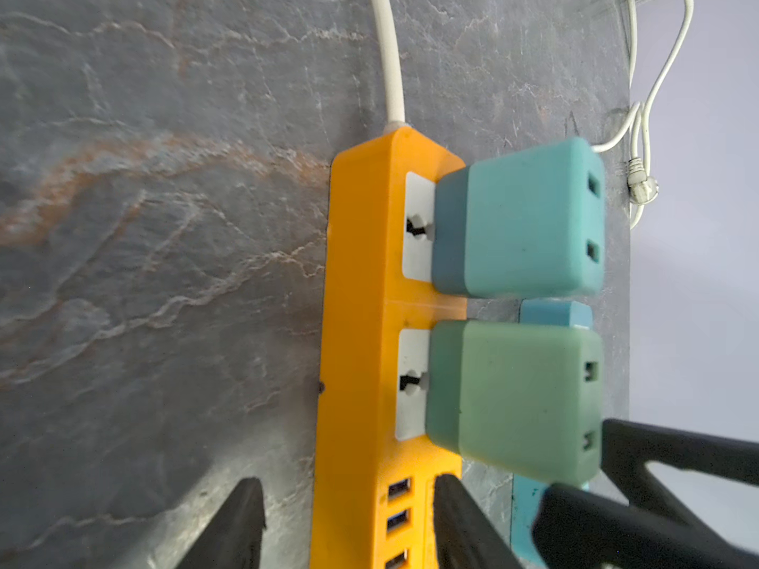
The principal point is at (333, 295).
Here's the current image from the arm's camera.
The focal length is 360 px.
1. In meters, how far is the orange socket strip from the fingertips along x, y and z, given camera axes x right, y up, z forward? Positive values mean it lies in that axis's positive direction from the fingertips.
(0.010, -0.017, 0.016)
